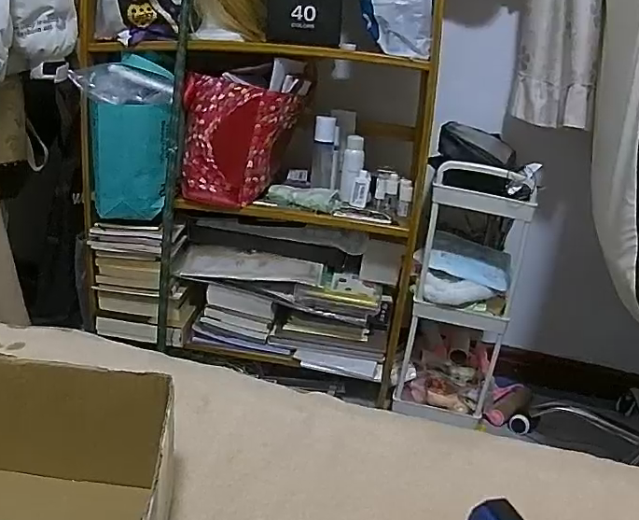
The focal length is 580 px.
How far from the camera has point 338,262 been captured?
47.99 inches

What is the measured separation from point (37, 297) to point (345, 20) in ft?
2.939

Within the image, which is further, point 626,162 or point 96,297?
point 96,297

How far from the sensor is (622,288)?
79.4cm

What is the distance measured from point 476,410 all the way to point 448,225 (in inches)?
15.73

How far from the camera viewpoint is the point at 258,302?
1.199m

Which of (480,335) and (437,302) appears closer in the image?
(437,302)

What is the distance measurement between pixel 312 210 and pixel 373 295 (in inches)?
8.71

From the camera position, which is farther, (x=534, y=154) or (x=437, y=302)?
(x=534, y=154)

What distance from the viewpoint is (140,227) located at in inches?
44.20

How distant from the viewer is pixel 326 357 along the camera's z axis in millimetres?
1210

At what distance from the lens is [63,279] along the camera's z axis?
4.020 ft

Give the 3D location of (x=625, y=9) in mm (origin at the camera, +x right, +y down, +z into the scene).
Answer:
(525, -429, 806)

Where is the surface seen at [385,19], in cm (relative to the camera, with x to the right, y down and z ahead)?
(13.3, -44.3, 99.4)

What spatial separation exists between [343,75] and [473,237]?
463 mm

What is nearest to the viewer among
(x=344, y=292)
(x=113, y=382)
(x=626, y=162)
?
(x=113, y=382)

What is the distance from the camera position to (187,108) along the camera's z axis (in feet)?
3.452

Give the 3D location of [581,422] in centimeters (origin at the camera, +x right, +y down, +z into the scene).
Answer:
(62.6, 35.2, 121.3)

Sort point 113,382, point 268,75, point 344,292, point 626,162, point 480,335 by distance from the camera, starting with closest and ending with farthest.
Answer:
point 113,382, point 626,162, point 268,75, point 344,292, point 480,335

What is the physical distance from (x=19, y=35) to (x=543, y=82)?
3.302 ft

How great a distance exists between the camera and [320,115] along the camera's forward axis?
3.935 feet

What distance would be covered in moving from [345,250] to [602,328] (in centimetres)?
73.5

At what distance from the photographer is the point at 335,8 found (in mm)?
999
